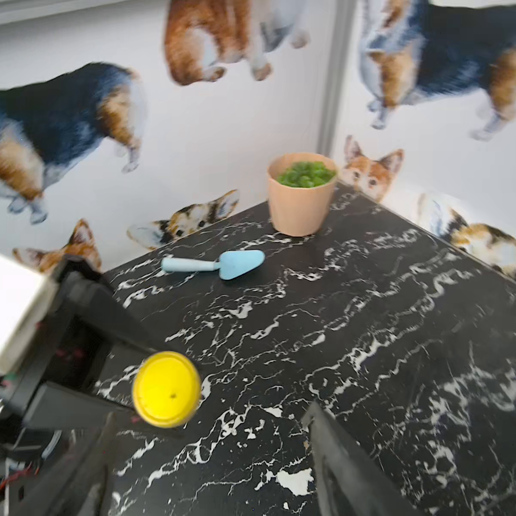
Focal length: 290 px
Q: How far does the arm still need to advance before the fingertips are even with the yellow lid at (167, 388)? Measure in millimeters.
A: 34
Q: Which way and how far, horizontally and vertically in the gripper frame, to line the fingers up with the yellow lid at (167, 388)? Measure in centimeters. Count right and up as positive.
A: [-2.3, -2.3]
